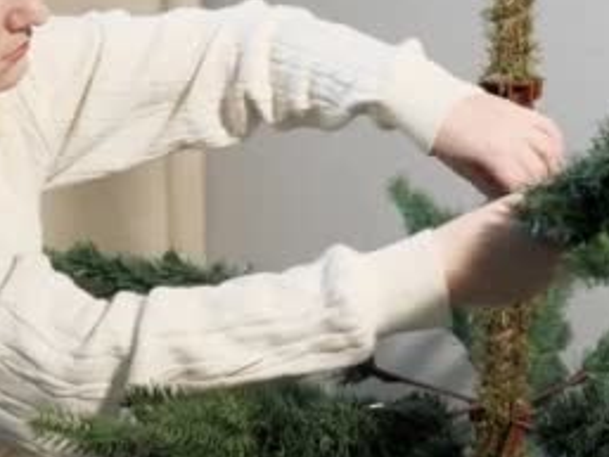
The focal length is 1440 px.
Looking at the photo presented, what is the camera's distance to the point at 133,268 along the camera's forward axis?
1.01 m

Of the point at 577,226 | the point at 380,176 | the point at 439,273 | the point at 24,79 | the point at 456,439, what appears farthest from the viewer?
the point at 380,176

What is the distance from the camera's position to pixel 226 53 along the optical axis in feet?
3.27

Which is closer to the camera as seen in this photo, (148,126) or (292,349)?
(292,349)

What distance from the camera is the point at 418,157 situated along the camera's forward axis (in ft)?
5.45

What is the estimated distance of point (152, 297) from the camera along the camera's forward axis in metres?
0.75

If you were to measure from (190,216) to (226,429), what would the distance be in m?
1.20

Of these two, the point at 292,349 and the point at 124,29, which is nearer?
the point at 292,349

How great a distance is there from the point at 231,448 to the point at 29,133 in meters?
0.42

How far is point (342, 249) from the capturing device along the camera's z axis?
2.48ft

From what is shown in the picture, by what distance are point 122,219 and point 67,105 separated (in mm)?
787

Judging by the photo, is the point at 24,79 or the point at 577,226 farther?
the point at 24,79

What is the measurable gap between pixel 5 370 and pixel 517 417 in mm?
283

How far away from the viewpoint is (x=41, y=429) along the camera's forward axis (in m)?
0.67

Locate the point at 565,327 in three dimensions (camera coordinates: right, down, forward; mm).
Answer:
(192, 73, 1073)

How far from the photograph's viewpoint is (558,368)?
1031 mm

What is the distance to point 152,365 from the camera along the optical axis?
2.40 ft

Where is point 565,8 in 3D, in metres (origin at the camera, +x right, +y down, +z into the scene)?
(0.26, -0.22, 1.47)

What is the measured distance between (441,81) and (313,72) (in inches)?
3.8

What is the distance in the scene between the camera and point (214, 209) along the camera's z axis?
6.38 feet

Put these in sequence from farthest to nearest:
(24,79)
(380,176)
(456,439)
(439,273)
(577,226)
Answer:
(380,176), (24,79), (456,439), (439,273), (577,226)

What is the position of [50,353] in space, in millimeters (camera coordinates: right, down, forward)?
(-130, 64, 737)

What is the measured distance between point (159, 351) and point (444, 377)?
0.90 meters
